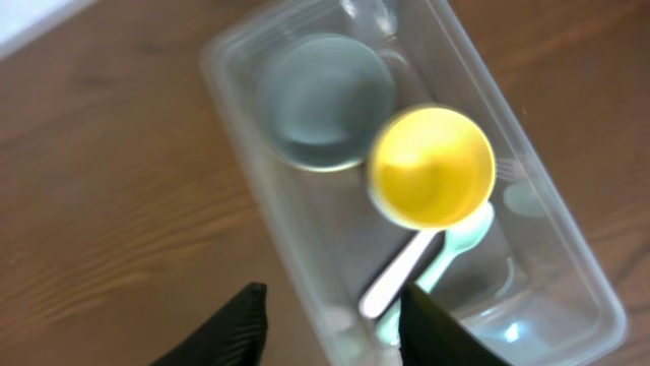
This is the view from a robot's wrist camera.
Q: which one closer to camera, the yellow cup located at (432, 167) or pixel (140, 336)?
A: the yellow cup located at (432, 167)
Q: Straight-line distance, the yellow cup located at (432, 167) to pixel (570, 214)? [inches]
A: 6.1 inches
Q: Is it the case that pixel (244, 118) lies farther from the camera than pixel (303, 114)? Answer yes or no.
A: no
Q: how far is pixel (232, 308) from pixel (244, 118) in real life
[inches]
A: 8.5 inches
